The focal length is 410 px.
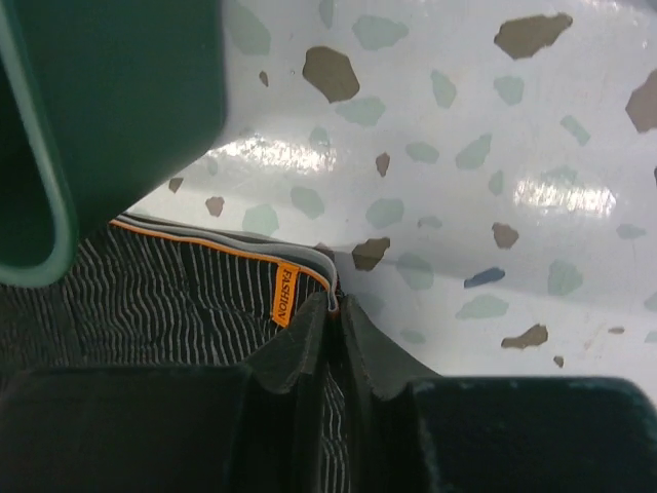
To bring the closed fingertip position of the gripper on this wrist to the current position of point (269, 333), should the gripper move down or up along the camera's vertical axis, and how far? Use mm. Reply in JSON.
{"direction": "down", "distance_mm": 21}

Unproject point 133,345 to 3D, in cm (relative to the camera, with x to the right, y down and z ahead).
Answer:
(-11.7, 5.3, 23.1)

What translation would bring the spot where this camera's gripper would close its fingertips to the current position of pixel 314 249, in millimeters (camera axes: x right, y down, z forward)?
(-8, -20, 25)

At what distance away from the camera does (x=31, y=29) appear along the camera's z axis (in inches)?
2.82

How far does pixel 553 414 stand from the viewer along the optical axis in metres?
0.032

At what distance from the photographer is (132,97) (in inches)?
3.94

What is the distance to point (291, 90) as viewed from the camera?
144mm

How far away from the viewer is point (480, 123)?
0.131 meters

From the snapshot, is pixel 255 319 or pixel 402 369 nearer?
pixel 402 369

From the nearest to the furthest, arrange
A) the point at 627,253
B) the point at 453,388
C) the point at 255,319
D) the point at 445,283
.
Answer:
the point at 453,388, the point at 627,253, the point at 445,283, the point at 255,319

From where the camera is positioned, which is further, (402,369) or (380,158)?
(380,158)

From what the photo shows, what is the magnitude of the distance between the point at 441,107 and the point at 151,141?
0.295 feet

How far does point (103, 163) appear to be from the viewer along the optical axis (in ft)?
0.313

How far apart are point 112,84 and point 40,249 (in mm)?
48

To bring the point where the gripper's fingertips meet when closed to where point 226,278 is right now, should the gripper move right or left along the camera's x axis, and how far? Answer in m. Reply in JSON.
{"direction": "left", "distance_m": 0.050}

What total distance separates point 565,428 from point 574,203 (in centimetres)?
12.5

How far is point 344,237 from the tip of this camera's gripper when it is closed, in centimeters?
3.1

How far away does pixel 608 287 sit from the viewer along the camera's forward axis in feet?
0.477

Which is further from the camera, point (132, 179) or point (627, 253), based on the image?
point (627, 253)

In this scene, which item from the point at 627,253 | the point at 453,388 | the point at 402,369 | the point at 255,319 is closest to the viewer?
the point at 453,388

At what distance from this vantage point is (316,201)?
0.163 metres

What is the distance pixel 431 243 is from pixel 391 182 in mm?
29

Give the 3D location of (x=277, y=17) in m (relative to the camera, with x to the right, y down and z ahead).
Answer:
(-0.020, -0.078, 0.133)

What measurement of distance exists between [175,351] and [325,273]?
10.8cm

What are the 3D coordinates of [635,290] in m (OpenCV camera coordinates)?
(0.107, 0.013, 0.143)

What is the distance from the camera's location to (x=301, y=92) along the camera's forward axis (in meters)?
0.143

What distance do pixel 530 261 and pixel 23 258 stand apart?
16.1 centimetres
